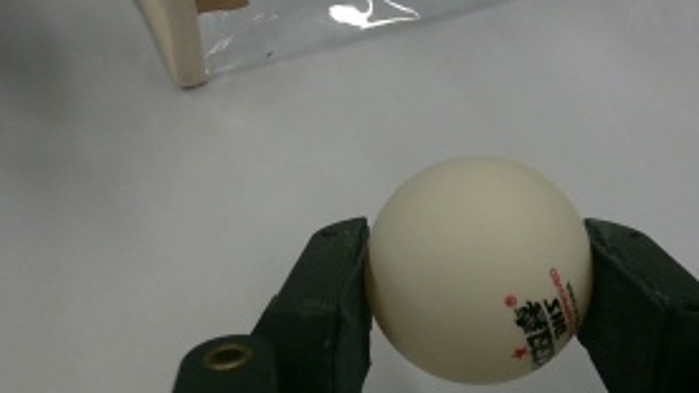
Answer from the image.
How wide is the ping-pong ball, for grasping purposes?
0.033 metres

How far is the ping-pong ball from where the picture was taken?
0.071 metres

